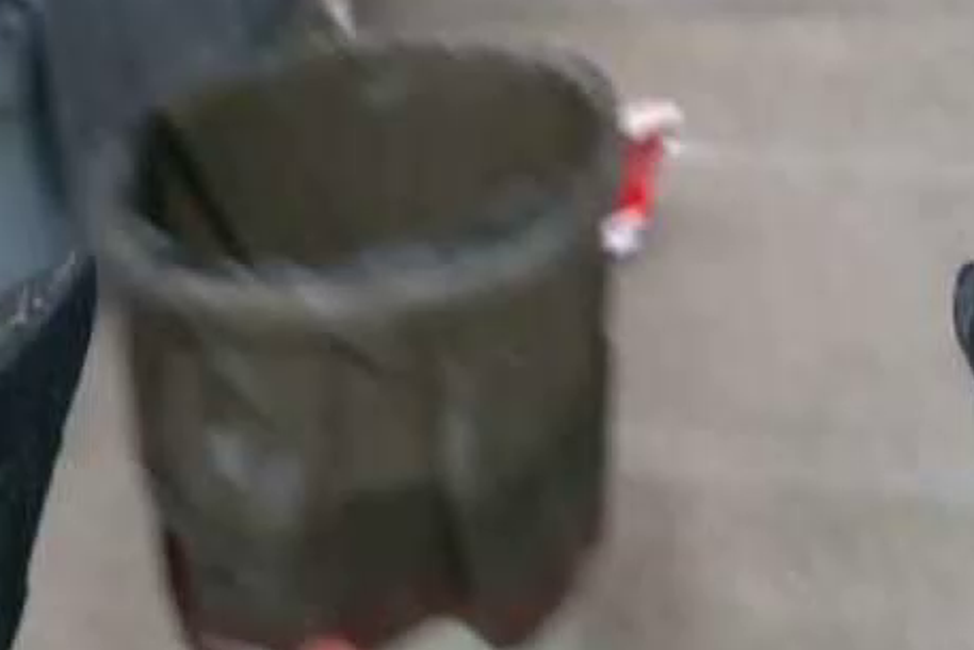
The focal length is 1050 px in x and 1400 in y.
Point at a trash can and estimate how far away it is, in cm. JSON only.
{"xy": [325, 363], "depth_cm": 38.5}
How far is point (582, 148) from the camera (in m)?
0.515
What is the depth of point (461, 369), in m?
0.394
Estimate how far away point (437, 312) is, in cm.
37.6
